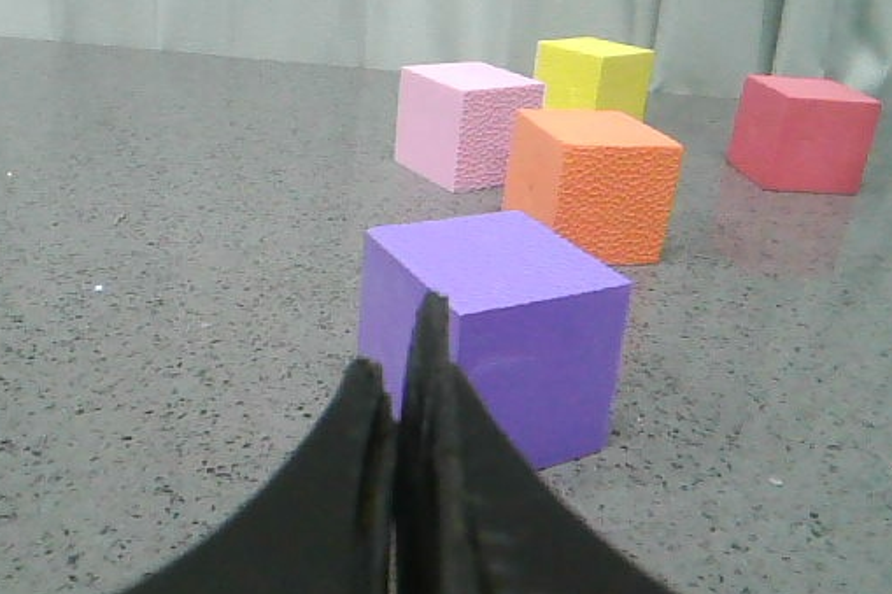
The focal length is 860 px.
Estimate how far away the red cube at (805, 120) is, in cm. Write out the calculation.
True size ≈ 7.3 cm
Edges: (789, 190), (816, 80)
Size in the image = √((816 - 789)² + (190 - 80)²) = 113 px
Depth = focal length × true size / size in the image = 860 × 7.3 / 113 = 55.6 cm
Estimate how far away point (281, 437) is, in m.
0.264
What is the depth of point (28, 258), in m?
0.365
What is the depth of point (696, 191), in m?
0.525
